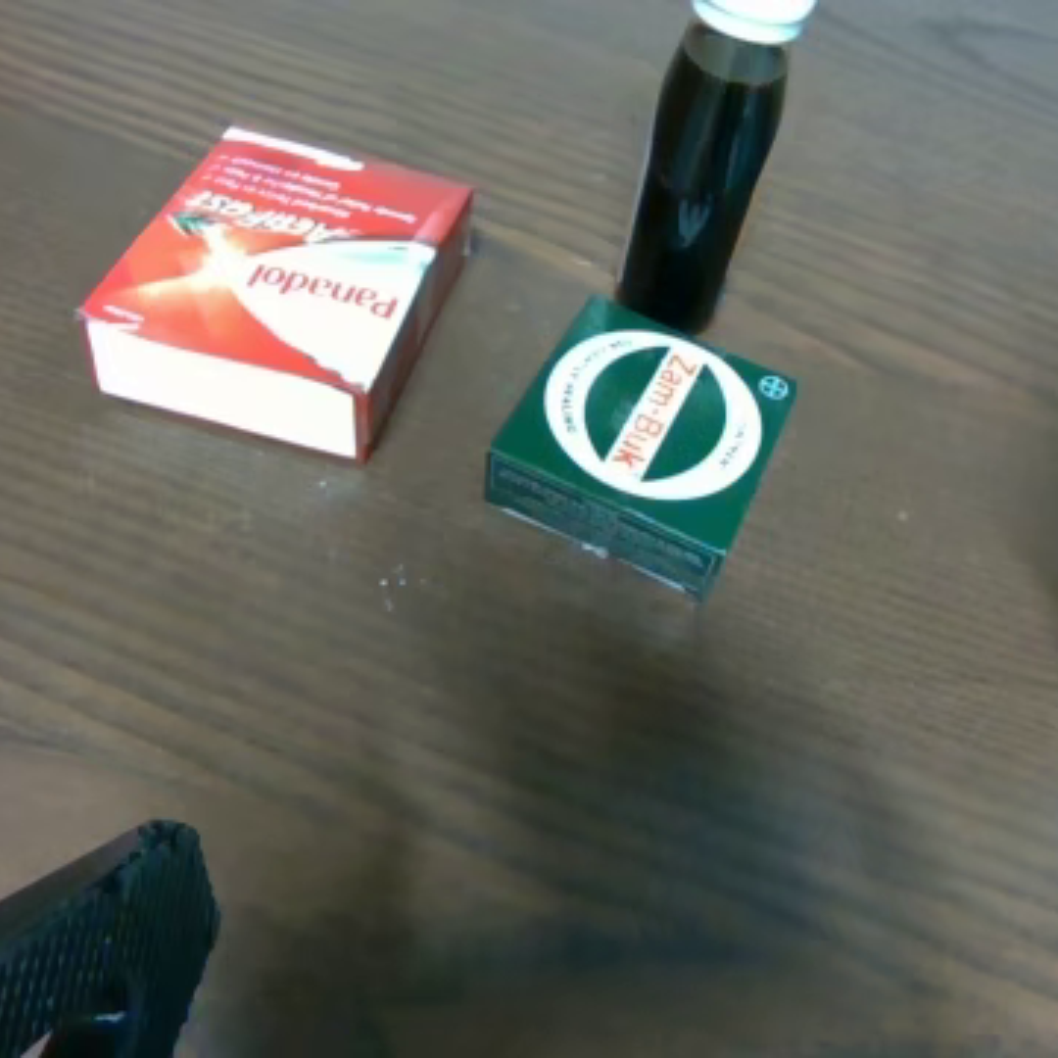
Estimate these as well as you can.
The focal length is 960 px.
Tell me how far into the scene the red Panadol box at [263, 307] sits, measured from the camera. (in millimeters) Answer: About 234 mm
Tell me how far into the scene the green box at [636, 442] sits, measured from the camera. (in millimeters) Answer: About 236 mm
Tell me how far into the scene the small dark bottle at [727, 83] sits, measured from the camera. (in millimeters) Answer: About 234 mm
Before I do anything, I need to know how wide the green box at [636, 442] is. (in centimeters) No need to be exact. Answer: About 6 cm
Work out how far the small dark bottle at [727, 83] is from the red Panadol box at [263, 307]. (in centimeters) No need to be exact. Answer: About 13 cm
